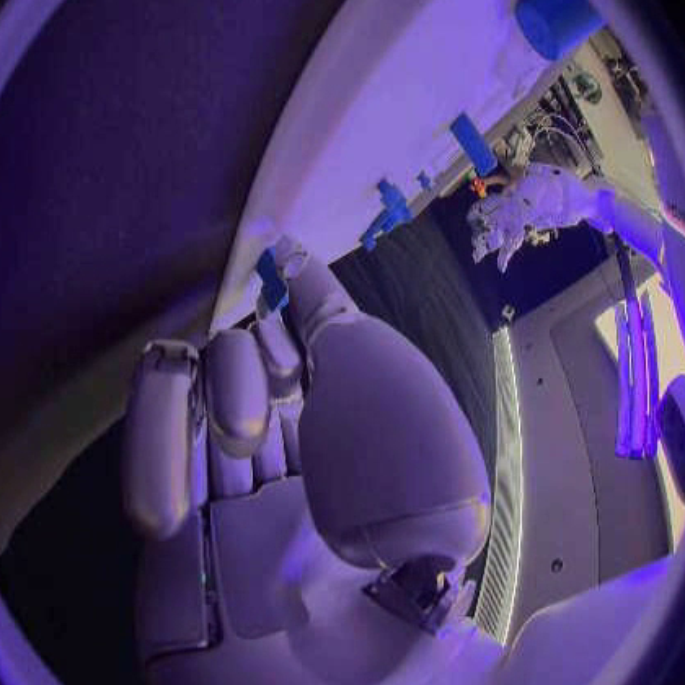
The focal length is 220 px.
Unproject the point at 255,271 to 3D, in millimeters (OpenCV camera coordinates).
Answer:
(-58, -38, 137)

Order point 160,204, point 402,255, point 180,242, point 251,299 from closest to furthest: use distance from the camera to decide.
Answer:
point 160,204 < point 180,242 < point 251,299 < point 402,255

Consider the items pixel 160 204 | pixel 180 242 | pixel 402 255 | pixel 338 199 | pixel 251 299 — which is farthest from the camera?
pixel 402 255

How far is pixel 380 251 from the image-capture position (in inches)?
48.07

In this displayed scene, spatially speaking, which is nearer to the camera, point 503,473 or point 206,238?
point 206,238

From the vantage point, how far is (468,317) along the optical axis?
203.3cm

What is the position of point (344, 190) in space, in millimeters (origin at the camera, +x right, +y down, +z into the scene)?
(2, -62, 103)

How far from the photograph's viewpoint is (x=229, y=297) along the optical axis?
0.139 meters

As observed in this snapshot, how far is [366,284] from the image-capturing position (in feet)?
3.358

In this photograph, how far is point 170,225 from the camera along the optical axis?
6.0 centimetres

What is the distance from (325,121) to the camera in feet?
0.183

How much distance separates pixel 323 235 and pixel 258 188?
0.107 m

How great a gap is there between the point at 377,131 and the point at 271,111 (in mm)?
41

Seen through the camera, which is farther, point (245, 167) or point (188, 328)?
point (188, 328)

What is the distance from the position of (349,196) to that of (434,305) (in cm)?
153.9

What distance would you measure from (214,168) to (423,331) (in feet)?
4.288

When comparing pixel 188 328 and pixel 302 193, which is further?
pixel 188 328

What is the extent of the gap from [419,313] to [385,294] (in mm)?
321

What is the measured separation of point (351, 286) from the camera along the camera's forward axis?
3.098 ft

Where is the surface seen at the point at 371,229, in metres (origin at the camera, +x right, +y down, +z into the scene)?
(0.041, -0.127, 0.294)

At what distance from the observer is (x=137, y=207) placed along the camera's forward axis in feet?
0.142

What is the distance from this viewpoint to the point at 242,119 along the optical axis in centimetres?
5.1

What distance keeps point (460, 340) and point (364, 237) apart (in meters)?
1.647
